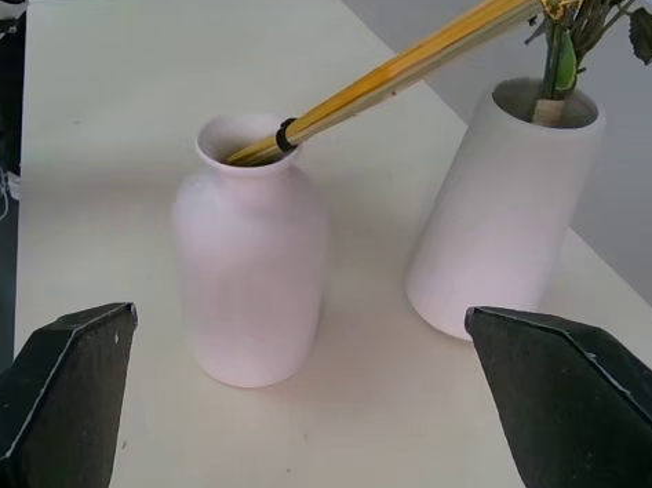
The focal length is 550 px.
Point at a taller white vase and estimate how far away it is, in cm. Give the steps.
Pixel: (490, 244)
Edges: (443, 186), (565, 233)
Size in the image = sqrt((565 - 443)**2 + (233 - 186)**2) = 131 px
Actual size ~ 7.0 cm
Distance from the camera = focal length * actual size / size in the image = 550 * 7.0 / 131 = 29.4 cm
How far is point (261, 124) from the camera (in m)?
0.249
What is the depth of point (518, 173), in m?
0.259
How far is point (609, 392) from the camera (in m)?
0.066
